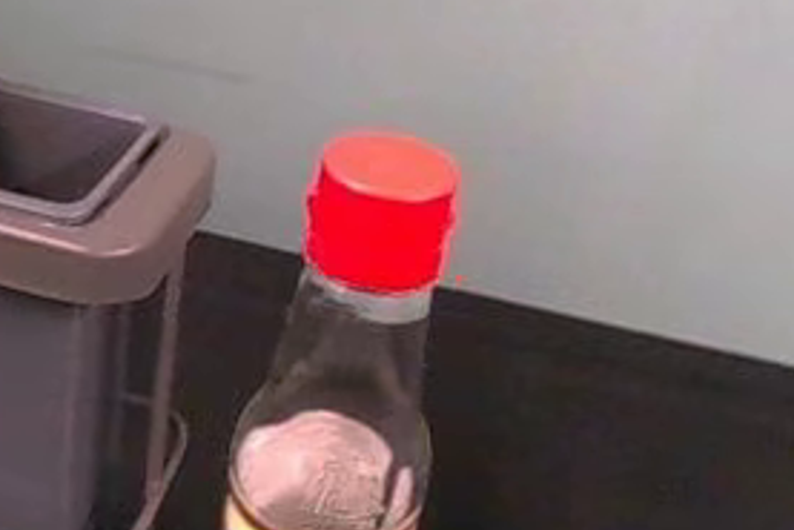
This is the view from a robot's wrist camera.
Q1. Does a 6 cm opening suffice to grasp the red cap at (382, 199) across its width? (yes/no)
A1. Yes

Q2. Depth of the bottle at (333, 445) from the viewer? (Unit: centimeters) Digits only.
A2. 24.6

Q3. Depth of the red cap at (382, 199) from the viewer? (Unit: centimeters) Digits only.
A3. 21.6

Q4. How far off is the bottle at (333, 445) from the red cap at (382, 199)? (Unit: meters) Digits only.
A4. 0.061

